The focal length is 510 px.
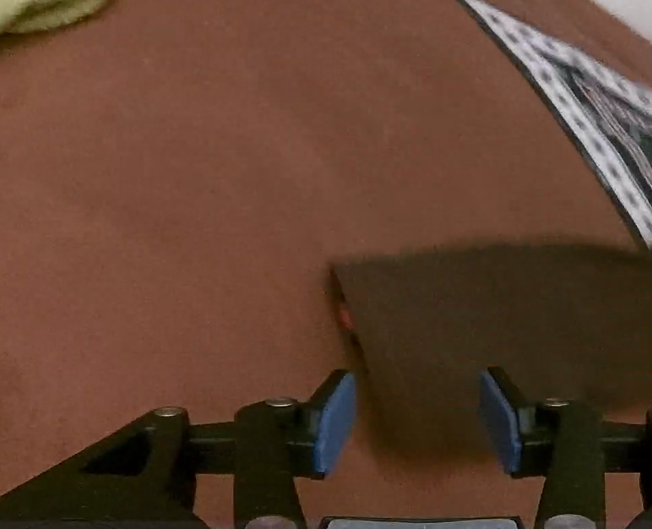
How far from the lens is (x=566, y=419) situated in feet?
0.273

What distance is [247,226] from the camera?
8.78 inches

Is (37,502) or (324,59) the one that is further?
(324,59)

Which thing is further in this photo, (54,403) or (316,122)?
(316,122)

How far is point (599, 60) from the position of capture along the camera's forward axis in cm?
33.1

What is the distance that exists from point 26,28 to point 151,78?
0.302 feet

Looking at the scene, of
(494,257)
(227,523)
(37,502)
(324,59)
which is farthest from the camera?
(324,59)

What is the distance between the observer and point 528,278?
0.228m

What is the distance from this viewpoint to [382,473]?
19.1 cm

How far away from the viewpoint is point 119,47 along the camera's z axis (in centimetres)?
24.8

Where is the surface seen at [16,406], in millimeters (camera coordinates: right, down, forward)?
(-129, 57, 173)

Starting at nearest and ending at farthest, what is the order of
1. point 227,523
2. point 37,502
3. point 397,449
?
point 37,502
point 227,523
point 397,449

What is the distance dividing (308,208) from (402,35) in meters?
0.142

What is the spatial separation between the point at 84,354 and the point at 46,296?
0.031 meters

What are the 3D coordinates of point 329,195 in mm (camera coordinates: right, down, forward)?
(1, -32, 237)

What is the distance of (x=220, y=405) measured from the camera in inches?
7.52

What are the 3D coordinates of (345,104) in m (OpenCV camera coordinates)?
(0.009, -0.085, 0.260)

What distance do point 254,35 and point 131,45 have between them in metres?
0.072

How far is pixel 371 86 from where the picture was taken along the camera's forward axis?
10.61 inches

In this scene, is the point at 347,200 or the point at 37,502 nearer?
the point at 37,502

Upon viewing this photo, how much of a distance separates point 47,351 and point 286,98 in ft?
0.554

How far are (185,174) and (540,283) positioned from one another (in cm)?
17.6

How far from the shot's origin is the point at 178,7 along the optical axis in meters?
0.267
